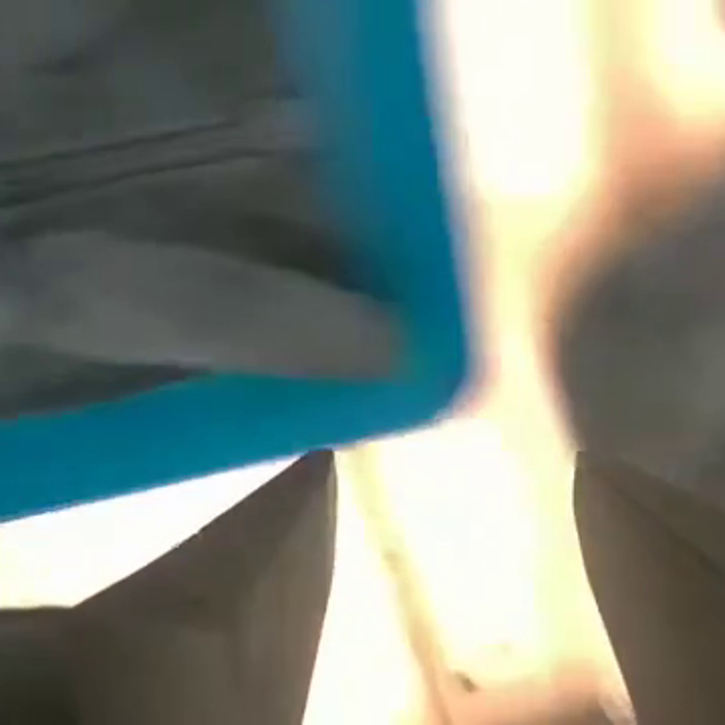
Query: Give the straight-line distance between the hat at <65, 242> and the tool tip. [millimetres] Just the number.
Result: 173
